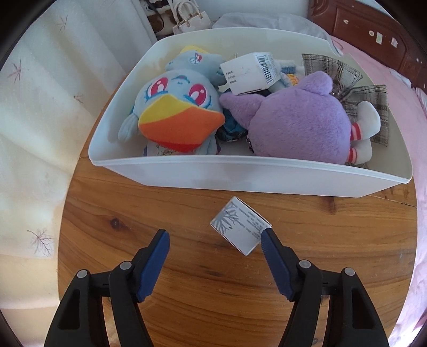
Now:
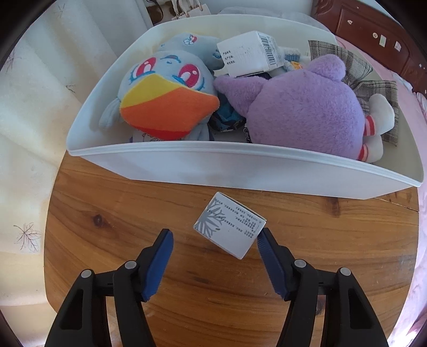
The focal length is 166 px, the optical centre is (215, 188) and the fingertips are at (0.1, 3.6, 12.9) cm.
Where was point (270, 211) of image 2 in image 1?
[271, 211]
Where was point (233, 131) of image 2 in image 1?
[237, 140]
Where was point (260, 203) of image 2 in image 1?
[263, 203]
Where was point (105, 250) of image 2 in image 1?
[123, 251]
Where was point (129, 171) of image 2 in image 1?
[146, 179]
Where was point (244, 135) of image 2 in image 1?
[246, 144]
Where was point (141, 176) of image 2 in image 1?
[157, 183]
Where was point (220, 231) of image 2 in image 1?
[232, 230]
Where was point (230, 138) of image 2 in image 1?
[234, 147]
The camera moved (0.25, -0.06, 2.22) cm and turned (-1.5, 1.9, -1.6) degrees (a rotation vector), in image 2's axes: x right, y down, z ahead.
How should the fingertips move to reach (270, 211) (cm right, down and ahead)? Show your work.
Same point in image 1: (271, 211)
Lens distortion: small
Corrected for the turn = (271, 211) rotated by (1.5, -1.9, 1.6) degrees = (264, 208)
Disparity in x = 264 - 270 = -6 px, too small to triangulate
Depth by eye ~ 14.0 cm
Right of the camera ~ 4.9 cm
Down from the camera ~ 2.0 cm
Offset = (right, down, depth) - fingertips = (4.9, 2.0, 14.0) - (0.1, 3.6, 12.9) = (4.8, -1.6, 1.1) cm
Between the fingers? maybe
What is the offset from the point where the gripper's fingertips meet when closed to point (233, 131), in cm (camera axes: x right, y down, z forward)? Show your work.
Same point in image 1: (237, 140)
Lens distortion: small
Corrected for the turn = (237, 140) rotated by (1.5, -1.9, 1.6) degrees = (233, 136)
Disparity in y = 136 - 131 = 5 px, too small to triangulate
Depth by eye ~ 15.8 cm
Right of the camera ~ 1.8 cm
Down from the camera ~ -5.8 cm
Offset = (right, down, depth) - fingertips = (1.8, -5.8, 15.8) - (0.1, 3.6, 12.9) = (1.7, -9.4, 2.9) cm
Between the fingers? no
